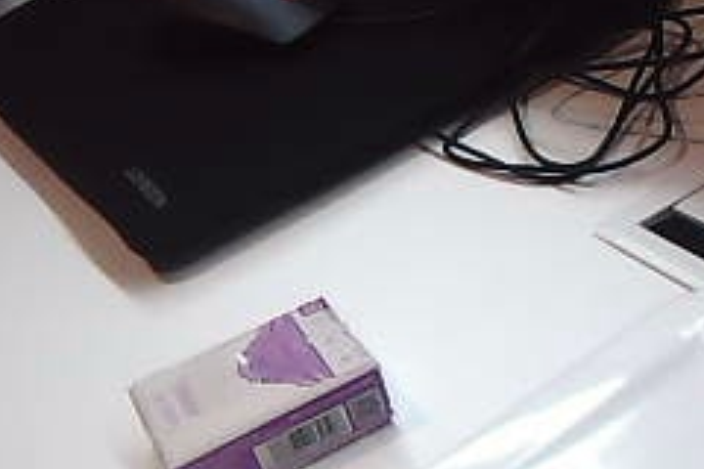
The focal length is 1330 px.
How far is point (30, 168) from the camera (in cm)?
68.4
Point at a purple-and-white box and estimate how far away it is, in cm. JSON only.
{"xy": [256, 408], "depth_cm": 42.5}
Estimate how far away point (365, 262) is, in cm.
52.7
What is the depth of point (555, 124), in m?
0.57
